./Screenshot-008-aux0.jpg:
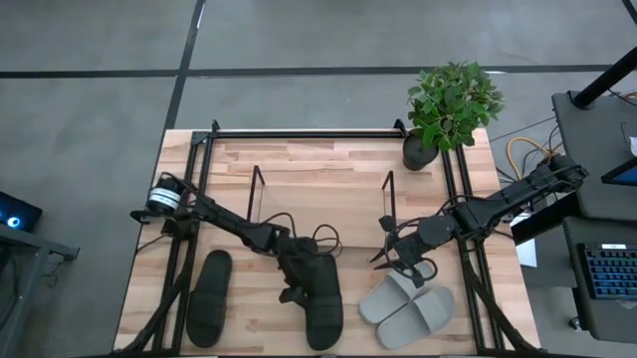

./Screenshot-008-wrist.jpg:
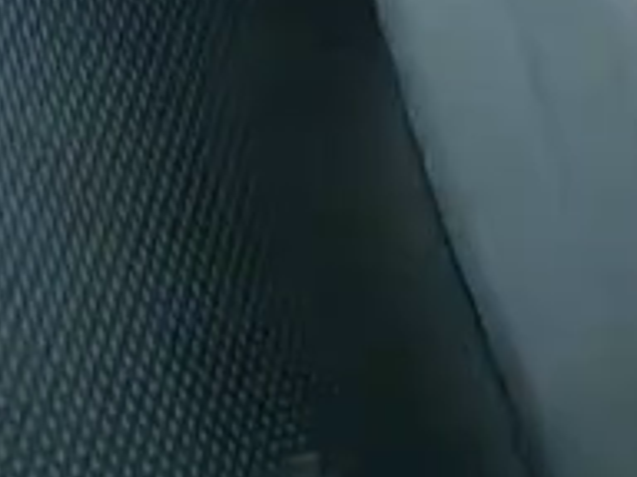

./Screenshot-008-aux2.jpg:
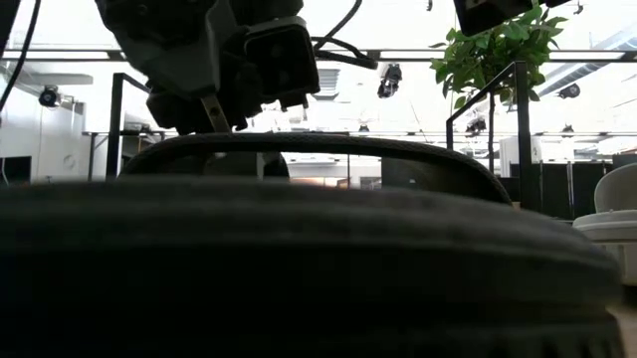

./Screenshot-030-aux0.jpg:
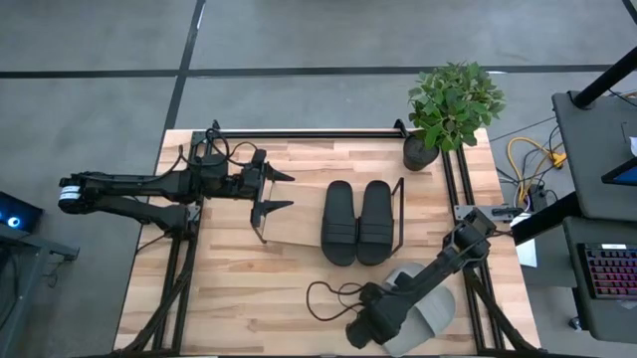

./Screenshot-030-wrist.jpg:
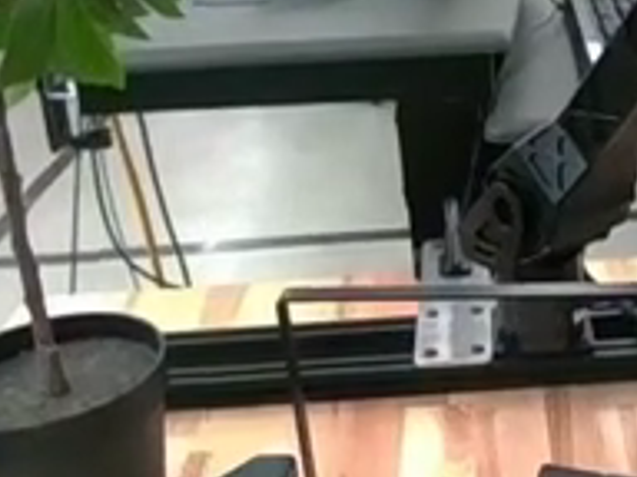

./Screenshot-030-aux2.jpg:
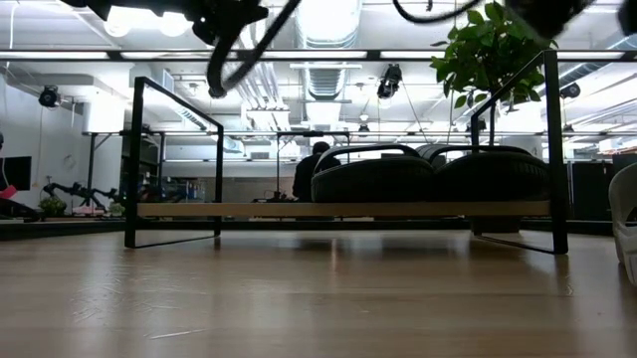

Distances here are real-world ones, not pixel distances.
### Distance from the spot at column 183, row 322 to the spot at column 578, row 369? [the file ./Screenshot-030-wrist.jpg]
Straight-line distance, the spot at column 578, row 369 to the spot at column 183, row 322: 29.9 cm.

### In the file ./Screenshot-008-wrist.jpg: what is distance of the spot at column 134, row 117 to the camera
Measured from the camera, the spot at column 134, row 117 is 12.5 cm away.

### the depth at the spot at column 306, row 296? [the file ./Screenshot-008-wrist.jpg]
The z-distance from the camera to the spot at column 306, row 296 is 12.8 cm.

